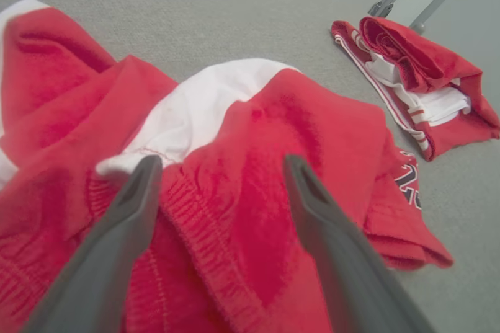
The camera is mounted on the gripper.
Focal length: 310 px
> what length is the garment at pixel (424,80)
Use centimetres. Leave out the unit.
17.4
> Compute the depth of the garment at pixel (424,80) in camera coordinates. Use centimetres. Leave out the unit.
30.0
